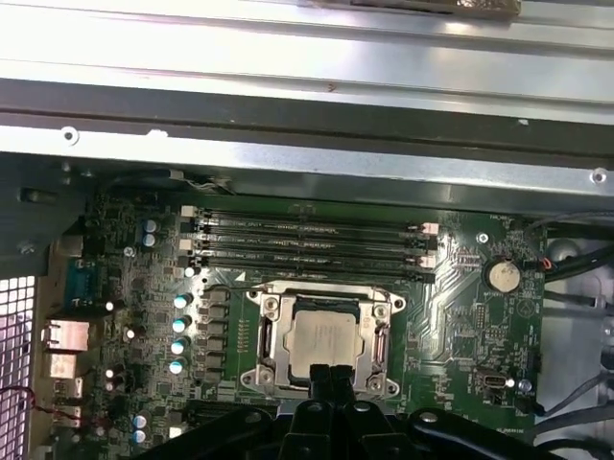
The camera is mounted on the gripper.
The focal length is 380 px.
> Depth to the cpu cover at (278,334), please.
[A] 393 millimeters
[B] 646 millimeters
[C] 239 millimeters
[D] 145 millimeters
C
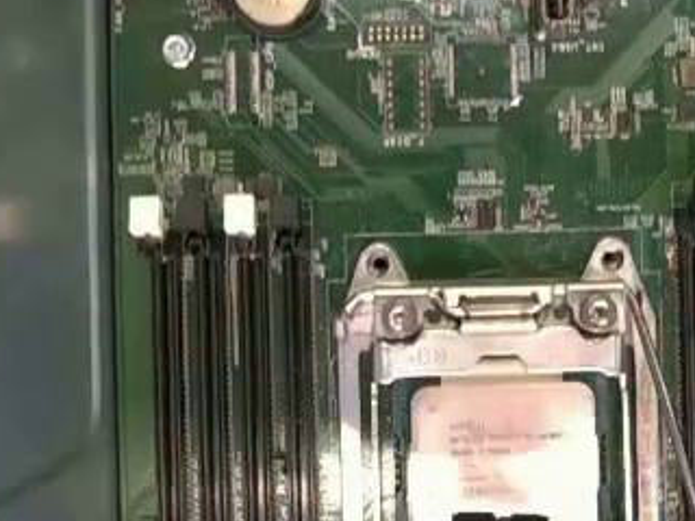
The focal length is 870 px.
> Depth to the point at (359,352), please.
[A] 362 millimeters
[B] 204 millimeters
B
